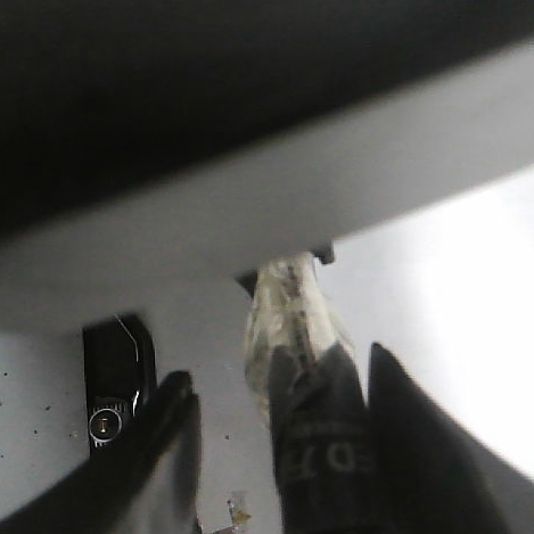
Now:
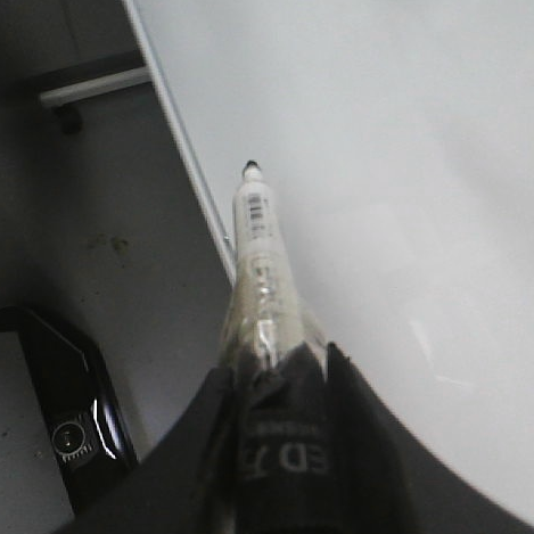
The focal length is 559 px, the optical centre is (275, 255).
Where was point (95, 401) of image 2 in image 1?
[137, 392]
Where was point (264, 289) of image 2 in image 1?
moved
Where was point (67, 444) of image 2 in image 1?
[102, 431]
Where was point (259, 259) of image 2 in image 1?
moved
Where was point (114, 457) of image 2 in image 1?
hidden
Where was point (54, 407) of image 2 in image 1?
[98, 389]
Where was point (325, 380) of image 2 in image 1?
on the gripper
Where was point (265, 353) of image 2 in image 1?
moved
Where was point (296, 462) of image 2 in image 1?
on the gripper
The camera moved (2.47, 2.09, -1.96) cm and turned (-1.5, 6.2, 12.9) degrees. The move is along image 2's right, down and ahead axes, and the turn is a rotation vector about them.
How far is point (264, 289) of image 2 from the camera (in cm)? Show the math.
Same point in image 1: it moved, so can't triangulate
Estimated depth ≈ 12.3 cm
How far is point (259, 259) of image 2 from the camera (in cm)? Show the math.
Same point in image 1: it moved, so can't triangulate
Estimated depth ≈ 13.4 cm
